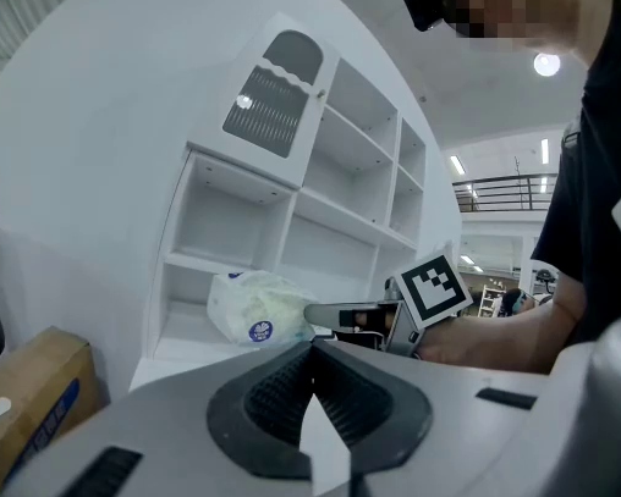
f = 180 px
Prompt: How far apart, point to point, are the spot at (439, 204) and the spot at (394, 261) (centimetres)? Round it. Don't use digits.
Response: one hundred two centimetres

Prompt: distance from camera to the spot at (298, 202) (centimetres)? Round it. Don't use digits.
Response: fifty-nine centimetres

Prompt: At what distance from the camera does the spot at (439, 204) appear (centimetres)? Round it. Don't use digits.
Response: one hundred forty-nine centimetres

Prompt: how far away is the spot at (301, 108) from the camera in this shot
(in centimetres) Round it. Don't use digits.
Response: forty-six centimetres

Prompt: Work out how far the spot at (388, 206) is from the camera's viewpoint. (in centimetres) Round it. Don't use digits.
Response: seventy-one centimetres

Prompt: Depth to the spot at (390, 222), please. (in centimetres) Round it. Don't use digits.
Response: ninety-eight centimetres

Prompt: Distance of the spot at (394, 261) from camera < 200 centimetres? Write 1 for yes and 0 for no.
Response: 1

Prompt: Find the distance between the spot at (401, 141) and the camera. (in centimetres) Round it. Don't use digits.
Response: ninety-one centimetres

